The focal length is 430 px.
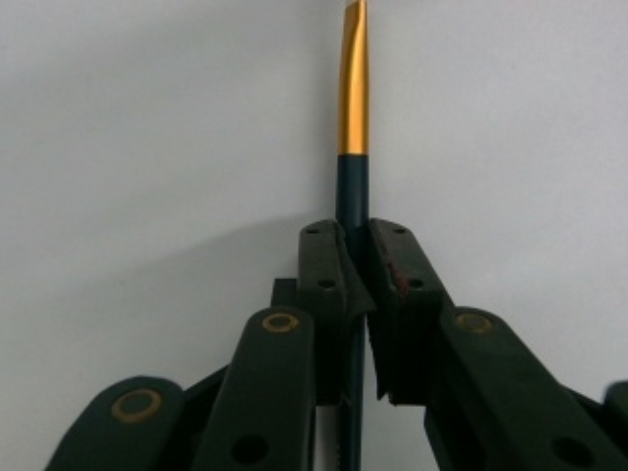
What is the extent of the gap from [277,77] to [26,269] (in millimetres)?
79

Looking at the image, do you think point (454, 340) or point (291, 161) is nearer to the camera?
point (454, 340)

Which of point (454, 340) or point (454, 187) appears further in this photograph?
point (454, 187)

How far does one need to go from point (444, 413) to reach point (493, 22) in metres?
0.10

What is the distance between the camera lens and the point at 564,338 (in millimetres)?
114

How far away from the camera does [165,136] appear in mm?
106

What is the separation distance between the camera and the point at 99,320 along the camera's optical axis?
0.10m

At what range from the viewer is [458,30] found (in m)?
0.11

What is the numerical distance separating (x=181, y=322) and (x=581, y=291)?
0.11 metres

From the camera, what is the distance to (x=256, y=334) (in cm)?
6.7

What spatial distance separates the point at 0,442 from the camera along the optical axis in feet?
0.34

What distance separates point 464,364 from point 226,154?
2.96 inches

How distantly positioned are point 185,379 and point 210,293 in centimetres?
2.3

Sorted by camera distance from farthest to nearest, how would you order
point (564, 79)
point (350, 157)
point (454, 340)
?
point (564, 79) → point (350, 157) → point (454, 340)

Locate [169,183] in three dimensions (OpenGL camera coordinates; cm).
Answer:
(-3.6, 1.3, -10.6)

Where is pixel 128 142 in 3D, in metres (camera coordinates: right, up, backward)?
(-0.046, 0.023, -0.106)

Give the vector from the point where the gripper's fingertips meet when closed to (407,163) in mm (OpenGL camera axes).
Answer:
(15, 26, 3)

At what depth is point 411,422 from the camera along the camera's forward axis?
0.11 meters

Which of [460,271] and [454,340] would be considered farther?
[460,271]

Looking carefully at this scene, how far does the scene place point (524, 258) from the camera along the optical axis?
0.11 meters

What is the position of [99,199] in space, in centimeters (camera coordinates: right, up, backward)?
(-5.3, 0.9, -10.5)

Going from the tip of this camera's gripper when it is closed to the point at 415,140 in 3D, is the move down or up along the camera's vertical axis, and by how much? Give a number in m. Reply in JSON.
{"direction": "up", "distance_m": 0.033}

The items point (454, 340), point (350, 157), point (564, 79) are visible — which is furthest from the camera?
point (564, 79)

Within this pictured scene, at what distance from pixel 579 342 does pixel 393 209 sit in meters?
0.06

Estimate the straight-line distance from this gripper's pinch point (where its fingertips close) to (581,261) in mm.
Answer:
63

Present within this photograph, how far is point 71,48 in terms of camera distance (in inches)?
4.12

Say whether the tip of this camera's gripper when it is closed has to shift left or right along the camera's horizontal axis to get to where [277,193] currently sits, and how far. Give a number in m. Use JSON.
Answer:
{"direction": "left", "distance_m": 0.018}
